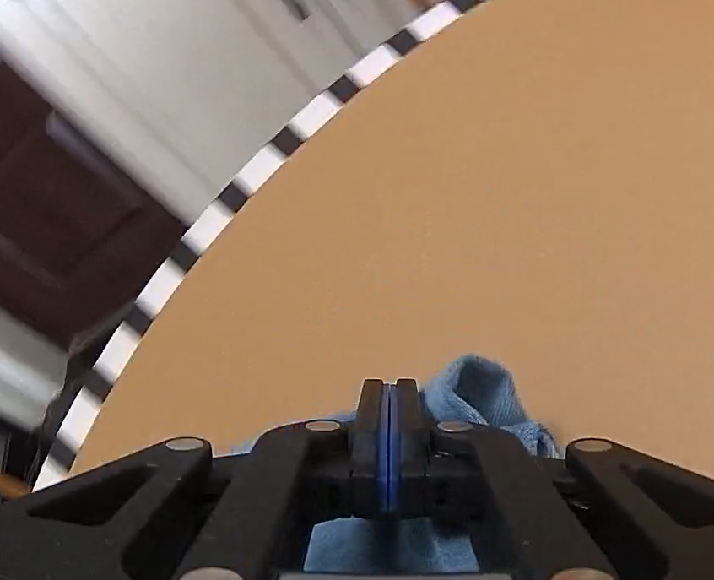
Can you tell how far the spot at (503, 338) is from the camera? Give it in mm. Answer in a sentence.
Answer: Seen from the camera, the spot at (503, 338) lies at a depth of 232mm.
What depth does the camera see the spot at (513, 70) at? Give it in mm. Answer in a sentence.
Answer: The image puts the spot at (513, 70) at a depth of 304mm.
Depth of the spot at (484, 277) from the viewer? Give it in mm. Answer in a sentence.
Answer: The depth of the spot at (484, 277) is 251mm.
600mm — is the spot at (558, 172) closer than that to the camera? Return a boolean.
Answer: true
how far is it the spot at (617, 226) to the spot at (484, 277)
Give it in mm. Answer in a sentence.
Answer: A straight line from the spot at (617, 226) to the spot at (484, 277) would be 57mm long.
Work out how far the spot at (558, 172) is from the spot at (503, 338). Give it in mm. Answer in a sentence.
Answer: The spot at (558, 172) and the spot at (503, 338) sit about 78mm from each other.
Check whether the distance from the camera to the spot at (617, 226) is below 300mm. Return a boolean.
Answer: true
